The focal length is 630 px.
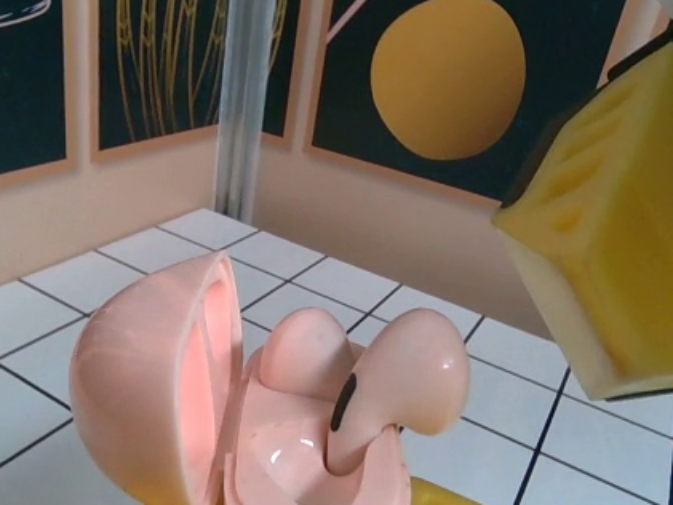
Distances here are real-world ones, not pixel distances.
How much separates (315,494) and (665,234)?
0.180 ft

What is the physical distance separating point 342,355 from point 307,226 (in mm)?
764

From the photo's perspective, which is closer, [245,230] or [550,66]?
[550,66]

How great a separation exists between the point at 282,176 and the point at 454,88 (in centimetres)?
25.7

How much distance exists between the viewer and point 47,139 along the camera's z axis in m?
0.595

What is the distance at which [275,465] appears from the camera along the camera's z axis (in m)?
0.083

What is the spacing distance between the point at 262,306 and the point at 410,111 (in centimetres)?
29.4

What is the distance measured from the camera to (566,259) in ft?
0.242

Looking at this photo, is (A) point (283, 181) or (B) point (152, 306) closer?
(B) point (152, 306)

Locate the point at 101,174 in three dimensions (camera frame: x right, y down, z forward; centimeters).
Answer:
(-25.4, -8.4, 67.2)

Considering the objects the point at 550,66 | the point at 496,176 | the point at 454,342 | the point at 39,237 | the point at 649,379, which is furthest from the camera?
the point at 496,176

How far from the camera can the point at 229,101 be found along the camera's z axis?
82.7 cm

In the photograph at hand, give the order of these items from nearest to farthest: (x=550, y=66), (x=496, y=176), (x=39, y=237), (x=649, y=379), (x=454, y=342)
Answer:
1. (x=649, y=379)
2. (x=454, y=342)
3. (x=39, y=237)
4. (x=550, y=66)
5. (x=496, y=176)

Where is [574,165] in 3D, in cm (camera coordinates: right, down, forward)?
(3.5, -1.3, 9.7)

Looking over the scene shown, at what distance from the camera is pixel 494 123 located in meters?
0.718

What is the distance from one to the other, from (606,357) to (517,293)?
0.705 metres

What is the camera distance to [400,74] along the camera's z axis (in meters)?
0.750

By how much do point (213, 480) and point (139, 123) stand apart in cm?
68.0

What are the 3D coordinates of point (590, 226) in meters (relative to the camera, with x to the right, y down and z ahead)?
(0.029, -0.003, 0.076)

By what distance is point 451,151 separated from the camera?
74.7 cm

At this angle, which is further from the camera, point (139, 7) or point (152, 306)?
point (139, 7)

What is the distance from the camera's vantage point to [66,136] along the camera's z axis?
2.015 ft

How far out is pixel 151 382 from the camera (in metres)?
0.072
